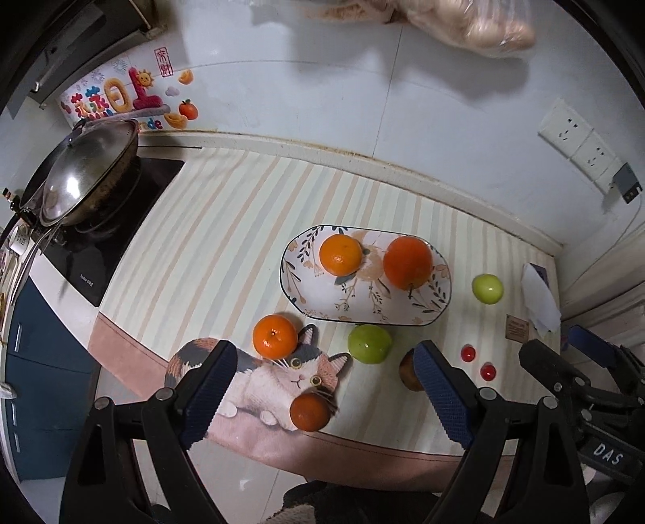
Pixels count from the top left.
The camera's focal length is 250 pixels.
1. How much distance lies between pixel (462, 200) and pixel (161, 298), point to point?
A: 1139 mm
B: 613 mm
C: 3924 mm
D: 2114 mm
B: 613 mm
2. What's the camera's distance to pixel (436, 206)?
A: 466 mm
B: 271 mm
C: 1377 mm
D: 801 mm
A: 466 mm
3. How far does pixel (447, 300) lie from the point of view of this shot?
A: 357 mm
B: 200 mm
A: 357 mm
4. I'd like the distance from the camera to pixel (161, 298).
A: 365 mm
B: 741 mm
A: 365 mm
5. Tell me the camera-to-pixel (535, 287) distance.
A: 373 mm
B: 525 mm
A: 373 mm
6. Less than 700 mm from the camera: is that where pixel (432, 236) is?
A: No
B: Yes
B: Yes
